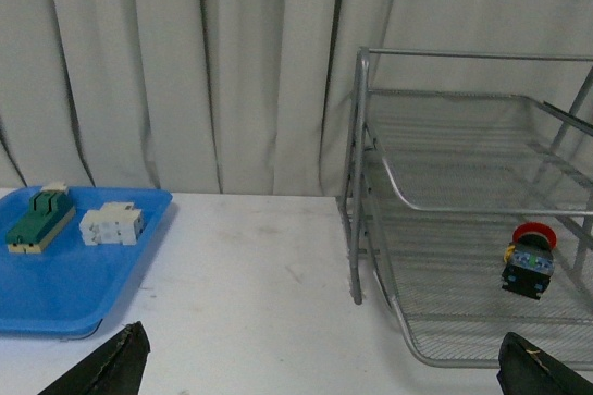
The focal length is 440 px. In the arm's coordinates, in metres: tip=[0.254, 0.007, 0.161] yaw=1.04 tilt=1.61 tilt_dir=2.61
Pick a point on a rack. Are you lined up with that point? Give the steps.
Rack: at (361, 165)
Spot straight below the gripper: below the picture
Error right in the picture ~ 0.093 m
Error up in the picture ~ 0.413 m
Picture right, in the arm's axes = (cos(yaw), sin(yaw)) = (cos(1.04), sin(1.04)) = (0.506, 0.862)
Picture up, in the arm's axes = (-sin(yaw), cos(yaw)) = (-0.862, 0.506)
Move = error right * picture right + error up * picture up = 0.093 * (0.506, 0.862) + 0.413 * (-0.862, 0.506) = (-0.309, 0.289) m
New position = tip + move = (0.254, 0.007) + (-0.309, 0.289) = (-0.055, 0.296) m
Length of the move = sqrt((-0.309)**2 + 0.289**2) = 0.423 m
Lined up (within 0.02 m)? 0.423 >= 0.02, so no
